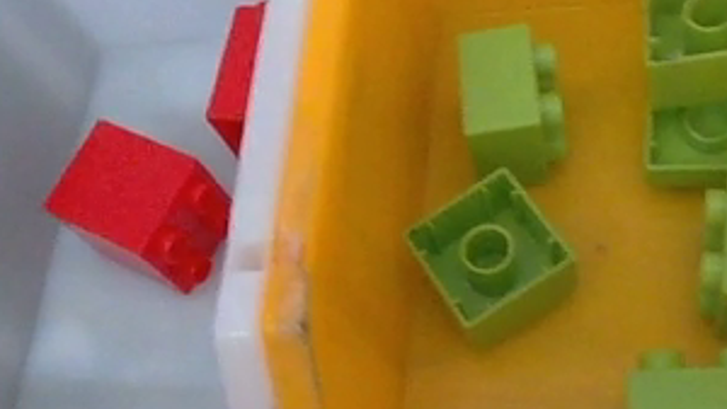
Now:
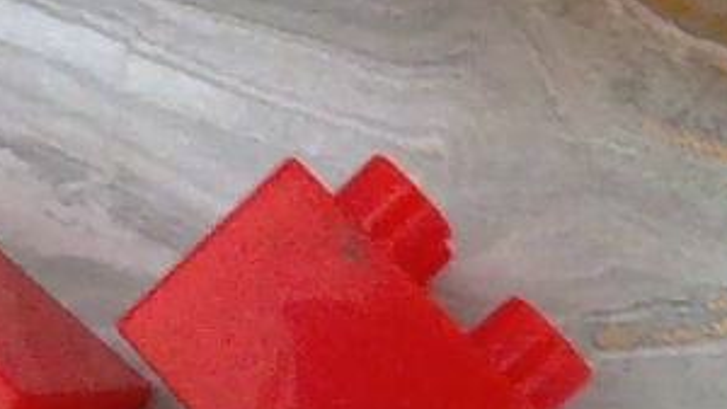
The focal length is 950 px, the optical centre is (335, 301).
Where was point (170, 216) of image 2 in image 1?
out of view
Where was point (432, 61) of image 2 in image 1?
out of view
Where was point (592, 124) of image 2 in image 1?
out of view
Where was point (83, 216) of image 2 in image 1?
out of view
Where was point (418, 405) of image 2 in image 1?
out of view
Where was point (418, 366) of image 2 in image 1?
out of view
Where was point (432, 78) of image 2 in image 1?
out of view
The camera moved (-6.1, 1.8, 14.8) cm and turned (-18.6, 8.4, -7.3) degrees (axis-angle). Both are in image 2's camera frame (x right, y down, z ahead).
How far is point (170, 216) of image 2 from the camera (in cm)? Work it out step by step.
In image 1: out of view, so can't triangulate
Depth by eye: about 10.5 cm
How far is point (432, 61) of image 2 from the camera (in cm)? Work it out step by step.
In image 1: out of view, so can't triangulate
Depth by eye: about 10.2 cm
